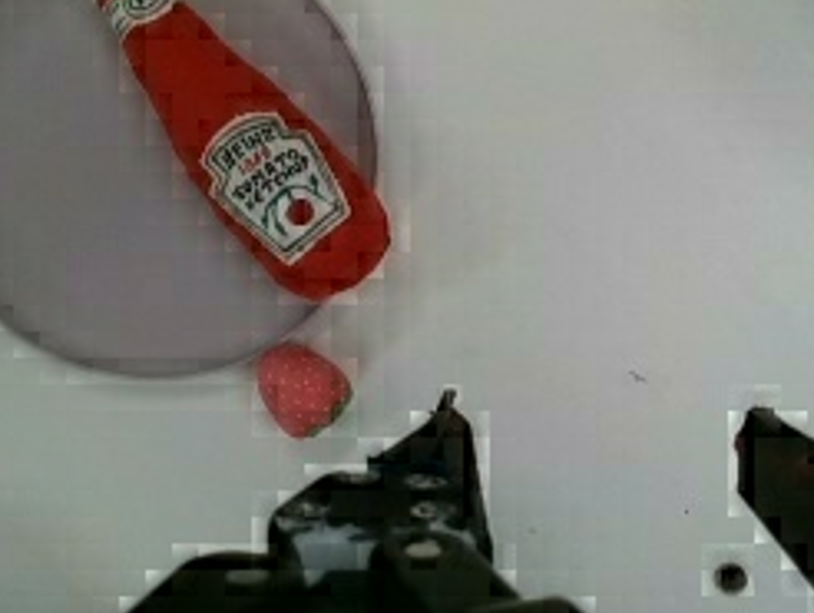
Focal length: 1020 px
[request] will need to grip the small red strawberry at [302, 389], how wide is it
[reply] ~4.8cm
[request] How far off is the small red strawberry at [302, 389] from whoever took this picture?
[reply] ~51.7cm
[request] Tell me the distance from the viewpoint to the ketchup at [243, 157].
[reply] ~48.8cm
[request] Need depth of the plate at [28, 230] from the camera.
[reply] ~54.4cm
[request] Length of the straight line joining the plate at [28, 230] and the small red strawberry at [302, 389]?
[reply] ~17.2cm
